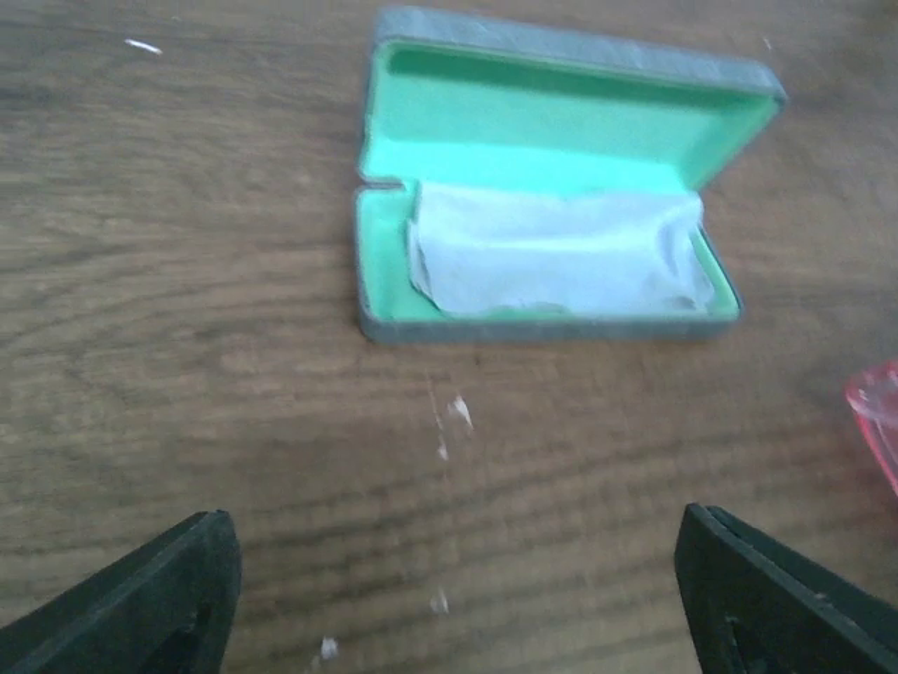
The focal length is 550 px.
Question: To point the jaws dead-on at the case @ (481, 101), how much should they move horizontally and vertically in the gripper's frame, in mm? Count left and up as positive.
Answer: -9, 67

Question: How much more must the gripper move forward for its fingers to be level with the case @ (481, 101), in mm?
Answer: 151

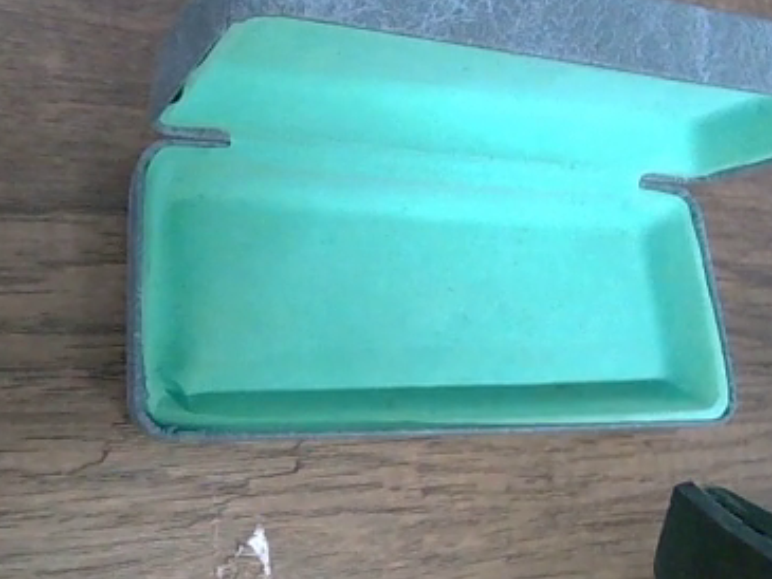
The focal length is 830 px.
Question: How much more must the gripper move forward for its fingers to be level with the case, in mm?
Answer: 132

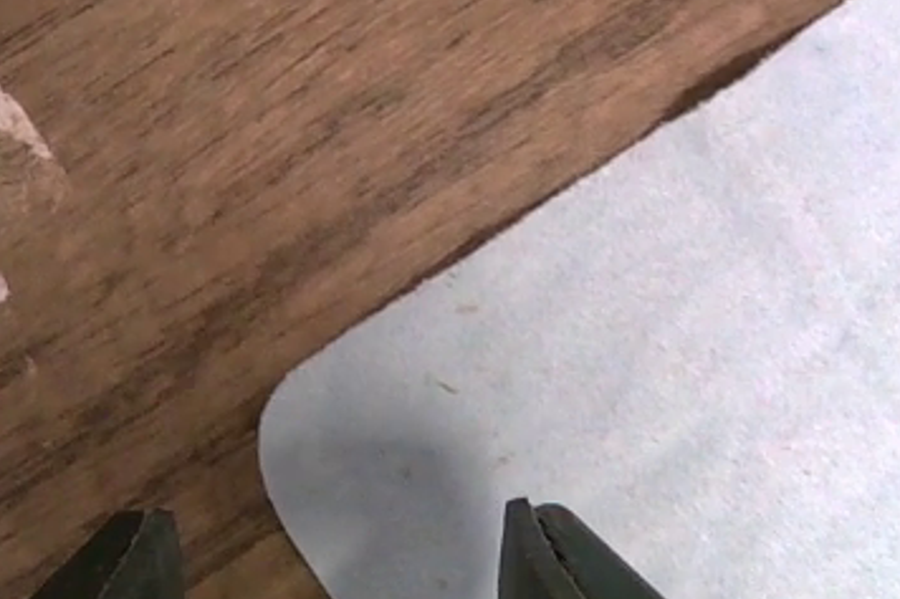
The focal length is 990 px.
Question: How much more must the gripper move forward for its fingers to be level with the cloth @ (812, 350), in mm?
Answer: 20

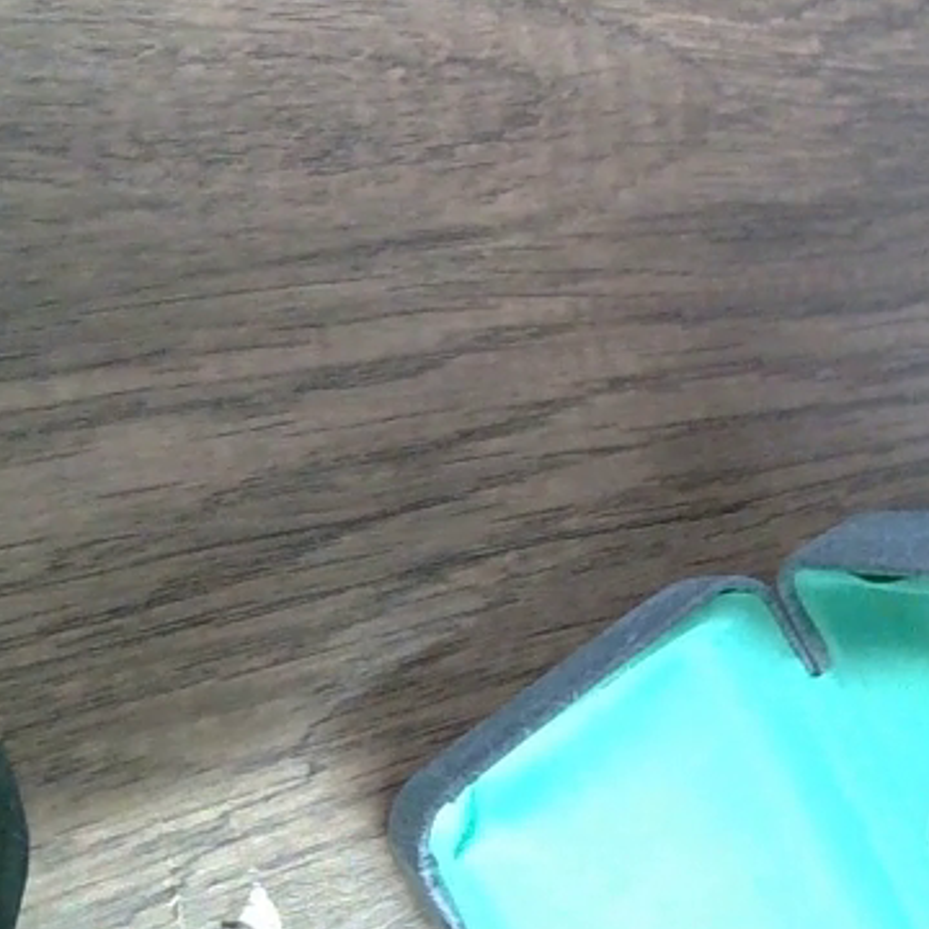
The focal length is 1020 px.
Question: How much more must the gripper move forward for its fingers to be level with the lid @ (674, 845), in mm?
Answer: 40

